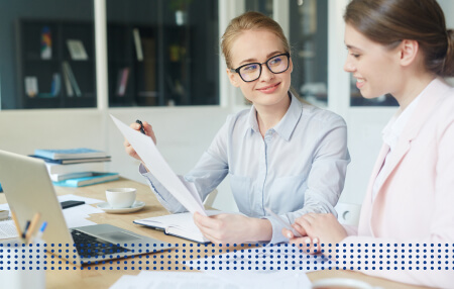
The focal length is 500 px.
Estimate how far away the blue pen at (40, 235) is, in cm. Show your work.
Opposite edges: (44, 221), (39, 245)
True size across the view: about 4.4 cm
Size in the image = sqrt((44 - 39)^2 + (245 - 221)^2) = 25 px
Depth = focal length * true size / size in the image = 500 * 4.4 / 25 = 88.0 cm
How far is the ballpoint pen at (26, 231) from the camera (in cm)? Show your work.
Opposite edges: (29, 220), (23, 239)
True size across the view: about 3.4 cm
Size in the image = sqrt((29 - 23)^2 + (239 - 220)^2) = 20 px
Depth = focal length * true size / size in the image = 500 * 3.4 / 20 = 85.0 cm
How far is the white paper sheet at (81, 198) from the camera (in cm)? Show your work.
Opposite edges: (57, 197), (104, 201)
True size across the view: about 17.9 cm
Size in the image = sqrt((104 - 57)^2 + (201 - 197)^2) = 47 px
Depth = focal length * true size / size in the image = 500 * 17.9 / 47 = 190.4 cm
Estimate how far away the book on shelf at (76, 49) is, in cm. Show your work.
Opposite edges: (73, 39), (80, 60)
True size across the view: about 23.7 cm
Size in the image = sqrt((80 - 73)^2 + (60 - 39)^2) = 22 px
Depth = focal length * true size / size in the image = 500 * 23.7 / 22 = 538.6 cm
